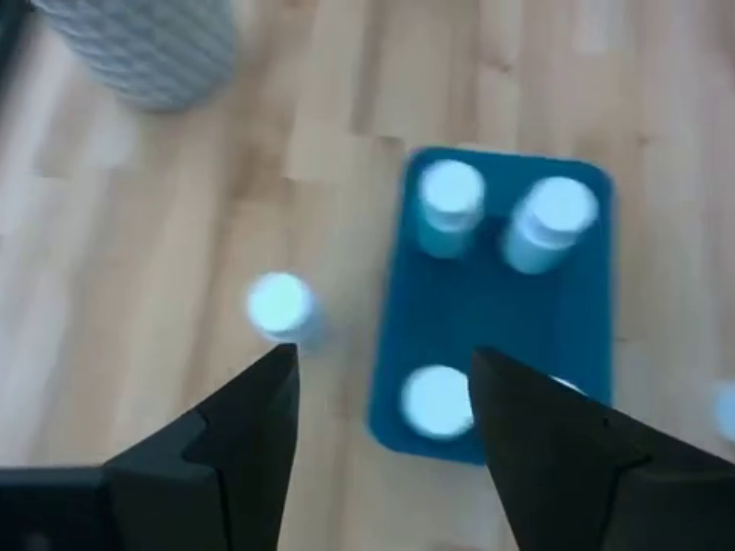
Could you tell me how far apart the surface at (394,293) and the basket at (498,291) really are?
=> 9.8 centimetres
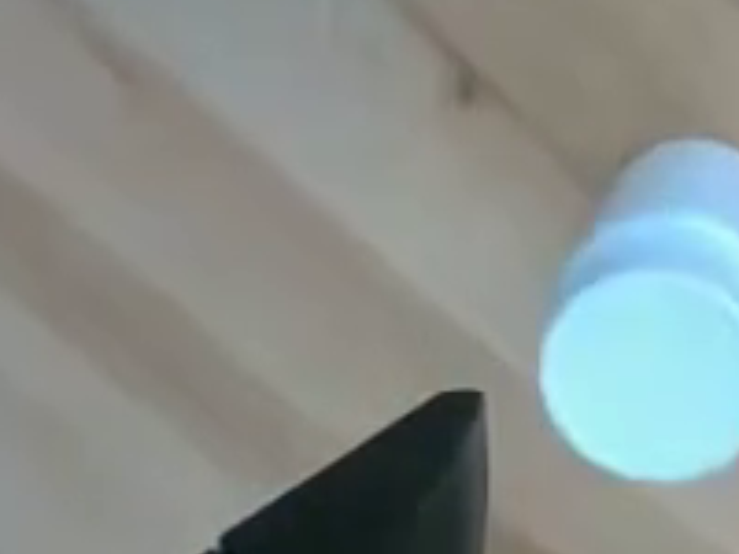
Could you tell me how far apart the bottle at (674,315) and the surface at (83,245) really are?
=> 16.0 centimetres
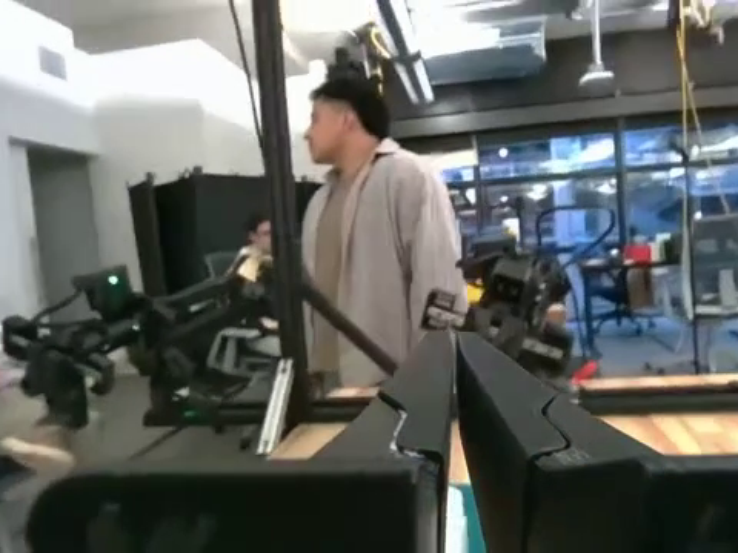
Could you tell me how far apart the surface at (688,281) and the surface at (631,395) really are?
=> 294.2 centimetres
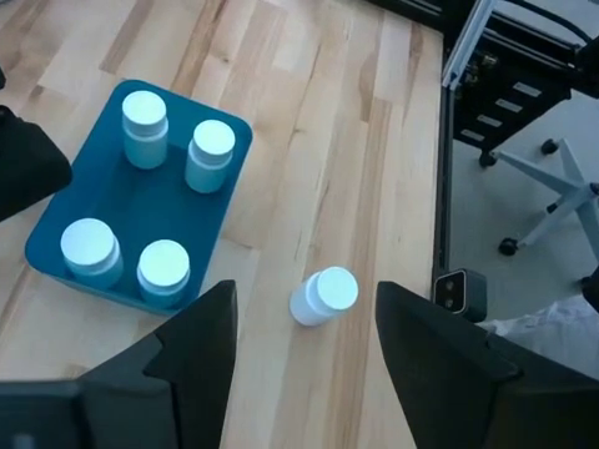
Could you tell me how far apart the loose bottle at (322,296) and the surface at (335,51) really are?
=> 35.9 centimetres
